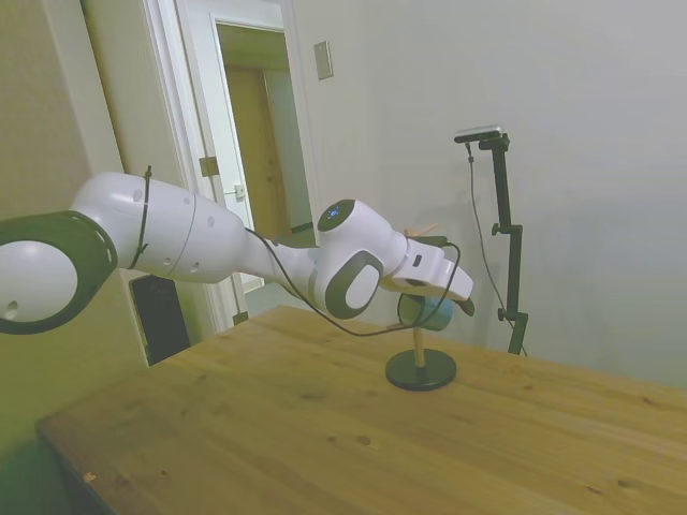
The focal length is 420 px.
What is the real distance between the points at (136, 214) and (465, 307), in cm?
55.9
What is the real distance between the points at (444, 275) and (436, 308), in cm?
20.6
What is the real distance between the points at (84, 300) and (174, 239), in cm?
11.0
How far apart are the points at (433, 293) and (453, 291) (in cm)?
6.8
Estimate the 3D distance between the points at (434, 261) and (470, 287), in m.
0.085
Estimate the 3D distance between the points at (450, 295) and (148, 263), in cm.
46.5
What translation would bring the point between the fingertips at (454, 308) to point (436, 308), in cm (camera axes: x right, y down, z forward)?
-3.0, 0.3, 2.7
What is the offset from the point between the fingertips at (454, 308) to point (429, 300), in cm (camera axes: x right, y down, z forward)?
-4.6, -1.3, 1.4
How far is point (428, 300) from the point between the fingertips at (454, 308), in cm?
5.2
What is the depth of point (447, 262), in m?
0.671
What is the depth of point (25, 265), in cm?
33.5
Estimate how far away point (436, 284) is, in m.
0.662
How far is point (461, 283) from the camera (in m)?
0.674
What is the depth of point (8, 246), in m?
0.333
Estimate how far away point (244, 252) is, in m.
0.528
